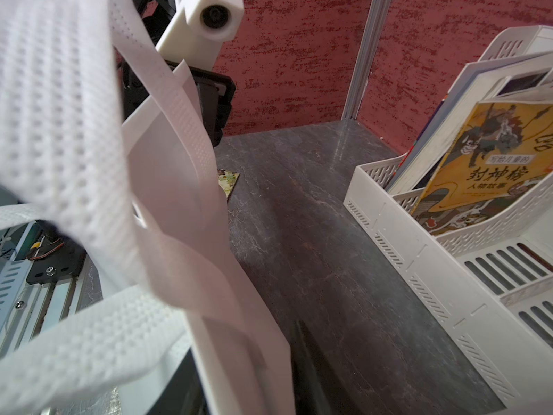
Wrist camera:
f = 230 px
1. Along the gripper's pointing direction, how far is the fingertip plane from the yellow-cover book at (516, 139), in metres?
I'd say 0.215 metres.
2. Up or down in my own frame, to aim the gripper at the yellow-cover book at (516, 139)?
Move the gripper up.
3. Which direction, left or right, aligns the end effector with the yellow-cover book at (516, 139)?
Should be right.
